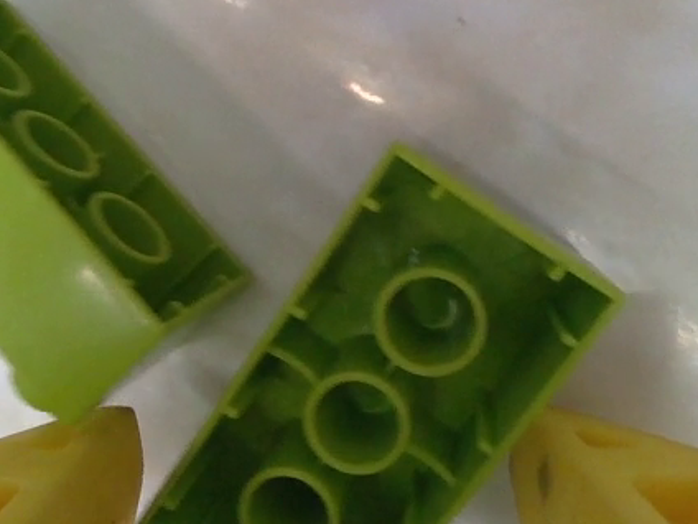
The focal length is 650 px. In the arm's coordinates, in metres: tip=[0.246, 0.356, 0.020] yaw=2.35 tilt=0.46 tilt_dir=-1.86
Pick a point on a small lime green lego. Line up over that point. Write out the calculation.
Small lime green lego: at (430, 332)
Going straight down, the gripper lands at: (327, 439)
Offset right in the image ≈ 0.015 m
Offset up in the image ≈ 0.018 m
Image right, in the arm's axes = (cos(yaw), sin(yaw)) = (cos(2.35), sin(2.35)) = (-0.703, 0.711)
Image up, in the arm's axes = (-sin(yaw), cos(yaw)) = (-0.711, -0.703)
Move = offset right × image right + offset up × image up = 0.015 × (-0.703, 0.711) + 0.018 × (-0.711, -0.703) = (-0.023, -0.002) m
Goal = tip + move = (0.246, 0.356) + (-0.023, -0.002) = (0.223, 0.354) m
Distance to move = √((-0.023)² + (-0.002)²) = 0.023 m
Already lined up (within 0.02 m)? 0.023 ≥ 0.02, so no
